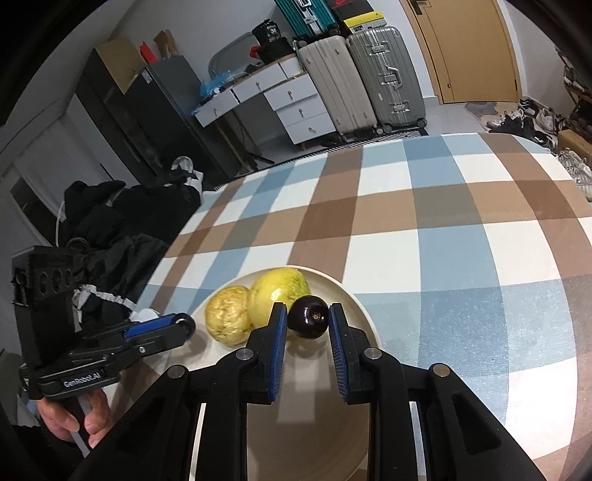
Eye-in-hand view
<question>between the spot at (500, 246) and the spot at (251, 119) which is further from camera</question>
<answer>The more distant is the spot at (251, 119).</answer>
<question>Find the depth of the spot at (256, 166). In millimetres, please.</question>
<answer>The spot at (256, 166) sits about 2102 millimeters away.</answer>
<question>Quick one: depth of the spot at (464, 171)? In millimetres, please.</question>
<answer>I'd say 215 millimeters.</answer>
<question>Estimate the camera's range to the spot at (450, 349). In millimetres, please.</question>
<answer>The camera is 121 millimeters from the spot at (450, 349).</answer>
<question>Now determine: the spot at (273, 204) or the spot at (219, 139), which is farther from the camera?</question>
<answer>Probably the spot at (219, 139).</answer>
